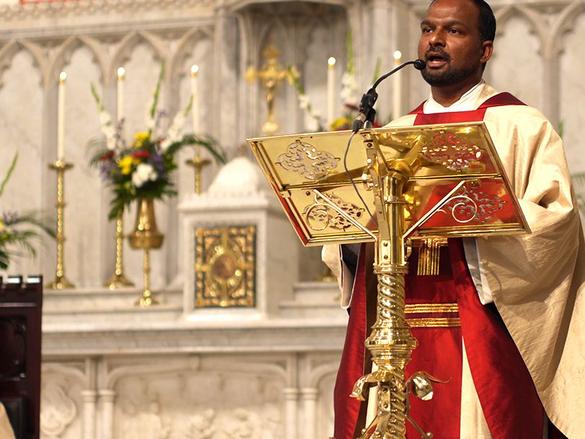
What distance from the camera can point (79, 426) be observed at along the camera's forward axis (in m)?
15.0

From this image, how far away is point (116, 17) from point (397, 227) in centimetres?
1185

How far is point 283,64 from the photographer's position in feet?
58.3

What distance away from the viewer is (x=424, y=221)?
6.90 m

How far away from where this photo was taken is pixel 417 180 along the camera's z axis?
6949 mm

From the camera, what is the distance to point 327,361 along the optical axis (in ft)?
47.0

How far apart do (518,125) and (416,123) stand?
11.7 inches

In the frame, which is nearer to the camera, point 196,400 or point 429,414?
point 429,414

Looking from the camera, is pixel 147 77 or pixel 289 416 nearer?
pixel 289 416

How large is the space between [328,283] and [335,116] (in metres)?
1.26

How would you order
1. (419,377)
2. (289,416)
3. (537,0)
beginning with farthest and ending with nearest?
1. (537,0)
2. (289,416)
3. (419,377)

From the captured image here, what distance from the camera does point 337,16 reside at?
17.7 metres

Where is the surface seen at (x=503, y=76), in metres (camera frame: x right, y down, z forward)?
(1.33, -0.90, 17.22)

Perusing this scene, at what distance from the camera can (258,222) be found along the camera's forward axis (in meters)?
15.0

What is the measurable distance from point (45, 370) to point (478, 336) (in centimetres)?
807

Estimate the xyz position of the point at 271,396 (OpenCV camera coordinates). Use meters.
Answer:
(-0.11, 0.94, 14.55)

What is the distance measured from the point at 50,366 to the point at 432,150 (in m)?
8.74

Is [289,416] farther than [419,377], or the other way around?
[289,416]

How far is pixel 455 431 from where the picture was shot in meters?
7.56

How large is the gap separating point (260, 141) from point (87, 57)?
1198cm

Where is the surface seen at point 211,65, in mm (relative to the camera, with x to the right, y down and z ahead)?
(-539, -1027, 18249)

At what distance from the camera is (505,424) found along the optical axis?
7.33m

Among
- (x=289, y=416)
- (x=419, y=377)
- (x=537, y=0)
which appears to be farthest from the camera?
(x=537, y=0)
